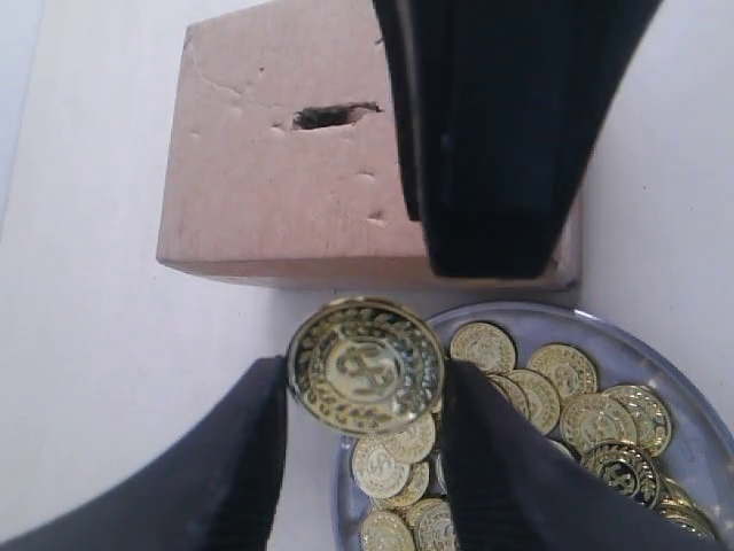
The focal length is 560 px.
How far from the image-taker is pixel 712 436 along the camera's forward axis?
24.0 cm

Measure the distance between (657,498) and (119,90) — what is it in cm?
49.9

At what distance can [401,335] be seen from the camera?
11.7 cm

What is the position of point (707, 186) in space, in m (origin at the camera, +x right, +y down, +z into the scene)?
(0.162, -0.030, 0.271)

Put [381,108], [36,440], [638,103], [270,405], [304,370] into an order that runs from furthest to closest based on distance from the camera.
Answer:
[36,440] → [638,103] → [381,108] → [304,370] → [270,405]

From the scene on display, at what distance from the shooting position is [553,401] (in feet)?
0.920

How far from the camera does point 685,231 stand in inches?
10.69

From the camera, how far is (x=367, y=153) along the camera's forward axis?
24.0 cm

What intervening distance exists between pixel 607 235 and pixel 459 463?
218mm

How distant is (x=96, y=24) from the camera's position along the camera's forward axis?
21.33 inches

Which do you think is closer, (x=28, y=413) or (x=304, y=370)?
(x=304, y=370)

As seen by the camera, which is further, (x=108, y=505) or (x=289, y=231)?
(x=289, y=231)

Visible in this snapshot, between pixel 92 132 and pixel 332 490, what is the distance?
38.6 cm

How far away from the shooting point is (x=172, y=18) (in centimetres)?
48.9

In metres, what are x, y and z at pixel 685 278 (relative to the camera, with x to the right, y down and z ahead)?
(0.150, 0.013, 0.268)

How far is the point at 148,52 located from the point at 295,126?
30.4 cm

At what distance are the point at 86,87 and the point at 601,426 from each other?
1.679 feet

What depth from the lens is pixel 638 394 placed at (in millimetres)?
263

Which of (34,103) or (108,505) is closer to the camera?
(108,505)

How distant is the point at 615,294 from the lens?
28.1 cm

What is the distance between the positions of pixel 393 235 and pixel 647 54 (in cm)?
17.9

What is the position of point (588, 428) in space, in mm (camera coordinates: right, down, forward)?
(106, 85, 270)

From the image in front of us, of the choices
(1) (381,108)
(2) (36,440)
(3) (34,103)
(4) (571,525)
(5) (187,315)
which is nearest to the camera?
(4) (571,525)
